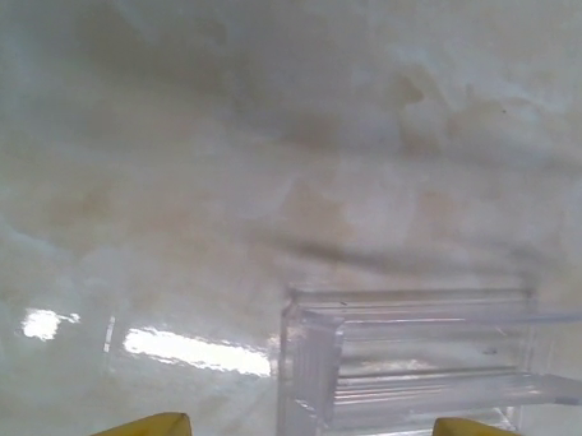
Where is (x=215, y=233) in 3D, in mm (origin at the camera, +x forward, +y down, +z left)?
(173, 6, 26)

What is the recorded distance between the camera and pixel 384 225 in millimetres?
183

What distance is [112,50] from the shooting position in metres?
0.16

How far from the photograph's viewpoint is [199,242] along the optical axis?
172 millimetres

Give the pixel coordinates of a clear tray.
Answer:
[470,380]

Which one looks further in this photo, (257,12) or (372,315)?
(372,315)

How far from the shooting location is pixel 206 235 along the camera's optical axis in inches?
6.78

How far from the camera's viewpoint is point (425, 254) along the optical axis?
188 mm

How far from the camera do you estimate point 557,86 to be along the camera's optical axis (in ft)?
0.60

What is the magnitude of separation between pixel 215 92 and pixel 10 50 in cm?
6.0

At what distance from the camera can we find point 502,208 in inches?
7.47

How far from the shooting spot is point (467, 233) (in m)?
0.19

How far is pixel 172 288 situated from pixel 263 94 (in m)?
0.07

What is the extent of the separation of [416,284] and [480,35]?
3.61 inches

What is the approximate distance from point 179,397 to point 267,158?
9.3cm

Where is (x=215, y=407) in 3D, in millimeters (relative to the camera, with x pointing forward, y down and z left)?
(185, 71, 28)

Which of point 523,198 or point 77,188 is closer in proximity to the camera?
point 77,188

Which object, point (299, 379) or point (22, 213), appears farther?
point (299, 379)
